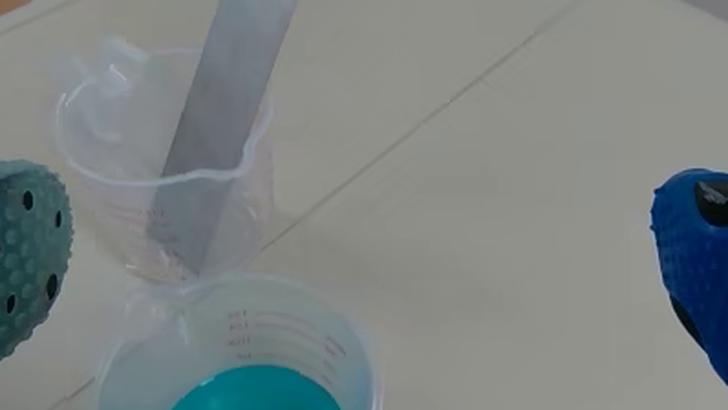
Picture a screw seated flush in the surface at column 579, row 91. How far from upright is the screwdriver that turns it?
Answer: 0°
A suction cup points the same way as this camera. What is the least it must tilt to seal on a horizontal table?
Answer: 38°
